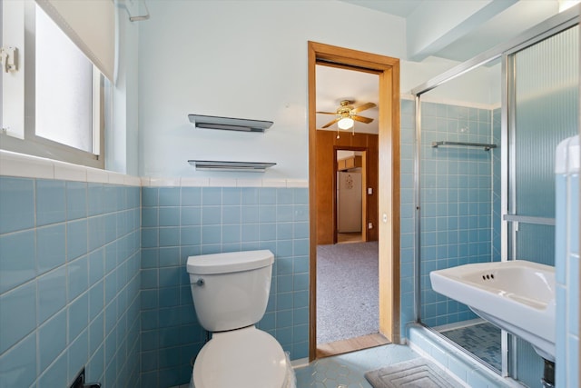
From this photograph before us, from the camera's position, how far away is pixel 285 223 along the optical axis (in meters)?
1.64

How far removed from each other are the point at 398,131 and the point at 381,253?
972 mm

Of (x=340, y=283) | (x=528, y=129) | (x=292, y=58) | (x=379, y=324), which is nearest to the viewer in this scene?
(x=528, y=129)

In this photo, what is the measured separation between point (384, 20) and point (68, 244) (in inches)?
90.2

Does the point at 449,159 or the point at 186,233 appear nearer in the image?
the point at 186,233

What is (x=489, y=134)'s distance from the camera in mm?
2174

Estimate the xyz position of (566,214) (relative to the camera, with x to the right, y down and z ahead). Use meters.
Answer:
(0.45, 0.03, 0.40)

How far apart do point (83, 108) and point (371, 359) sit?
7.20 feet

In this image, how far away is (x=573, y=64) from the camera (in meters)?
1.19

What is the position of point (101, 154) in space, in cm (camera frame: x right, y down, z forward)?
(-89, -18, 118)

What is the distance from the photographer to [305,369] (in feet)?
5.35

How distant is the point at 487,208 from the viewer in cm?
215

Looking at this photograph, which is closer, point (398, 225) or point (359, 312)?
point (398, 225)

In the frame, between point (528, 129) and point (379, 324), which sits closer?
point (528, 129)

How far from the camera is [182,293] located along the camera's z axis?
1.45 m

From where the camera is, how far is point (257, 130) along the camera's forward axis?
155 cm

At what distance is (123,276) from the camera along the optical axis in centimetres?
113

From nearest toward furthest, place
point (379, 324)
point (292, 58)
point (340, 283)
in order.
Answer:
1. point (292, 58)
2. point (379, 324)
3. point (340, 283)

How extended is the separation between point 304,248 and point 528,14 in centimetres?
227

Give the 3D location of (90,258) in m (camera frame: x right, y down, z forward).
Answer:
(-0.66, 0.21, 0.82)

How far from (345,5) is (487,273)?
1890 millimetres

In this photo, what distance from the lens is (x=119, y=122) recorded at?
1240 millimetres

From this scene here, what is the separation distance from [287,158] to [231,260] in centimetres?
73
